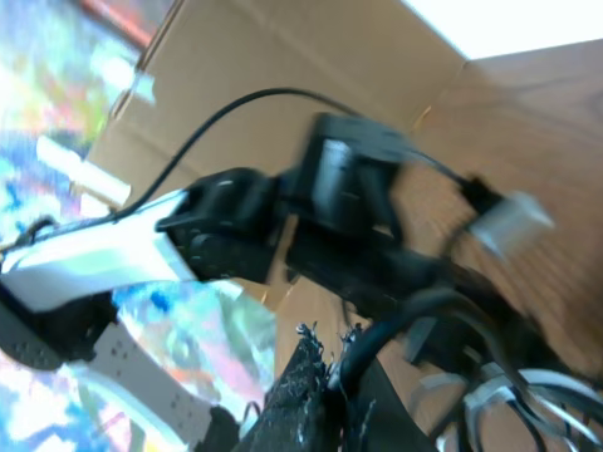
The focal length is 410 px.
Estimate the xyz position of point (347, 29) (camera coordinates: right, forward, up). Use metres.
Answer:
(0.105, 0.912, 0.445)

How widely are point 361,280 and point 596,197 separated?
0.917 feet

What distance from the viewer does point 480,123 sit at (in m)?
0.687

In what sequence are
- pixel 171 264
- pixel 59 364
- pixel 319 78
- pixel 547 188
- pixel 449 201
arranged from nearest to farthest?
pixel 171 264, pixel 59 364, pixel 547 188, pixel 449 201, pixel 319 78

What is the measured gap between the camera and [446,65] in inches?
36.83

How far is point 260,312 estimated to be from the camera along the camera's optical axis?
117.4 cm

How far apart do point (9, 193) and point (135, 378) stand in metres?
0.839

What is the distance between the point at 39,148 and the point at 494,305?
3.600 feet

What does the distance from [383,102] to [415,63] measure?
0.370ft

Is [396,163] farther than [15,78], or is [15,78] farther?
[15,78]

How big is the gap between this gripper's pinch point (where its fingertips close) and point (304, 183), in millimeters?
170

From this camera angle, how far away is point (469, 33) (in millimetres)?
845

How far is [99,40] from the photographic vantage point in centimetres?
92.8

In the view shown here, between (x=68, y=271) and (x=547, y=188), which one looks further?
(x=547, y=188)

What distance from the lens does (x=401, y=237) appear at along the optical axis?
0.279m

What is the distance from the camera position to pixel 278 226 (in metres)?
0.280

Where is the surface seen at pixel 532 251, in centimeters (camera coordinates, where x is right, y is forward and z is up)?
(24.6, 41.8, -2.7)

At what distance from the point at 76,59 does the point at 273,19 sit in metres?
0.454

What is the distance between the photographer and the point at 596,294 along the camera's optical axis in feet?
1.074

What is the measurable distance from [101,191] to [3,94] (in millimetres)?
295

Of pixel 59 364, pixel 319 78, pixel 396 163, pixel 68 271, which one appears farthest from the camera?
pixel 319 78

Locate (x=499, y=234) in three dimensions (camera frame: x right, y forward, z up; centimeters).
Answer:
(12.6, 25.1, -0.5)

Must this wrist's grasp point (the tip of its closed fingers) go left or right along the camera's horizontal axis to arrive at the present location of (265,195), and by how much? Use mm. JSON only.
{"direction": "left", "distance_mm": 31}

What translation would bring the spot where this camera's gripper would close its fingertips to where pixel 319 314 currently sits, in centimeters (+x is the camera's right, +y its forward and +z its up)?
(3.3, 74.8, -14.8)

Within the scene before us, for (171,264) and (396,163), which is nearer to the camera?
(396,163)

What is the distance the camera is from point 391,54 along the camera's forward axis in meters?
0.929

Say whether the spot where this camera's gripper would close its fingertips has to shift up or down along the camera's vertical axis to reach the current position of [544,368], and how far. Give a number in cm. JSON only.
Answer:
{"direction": "down", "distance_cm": 5.9}
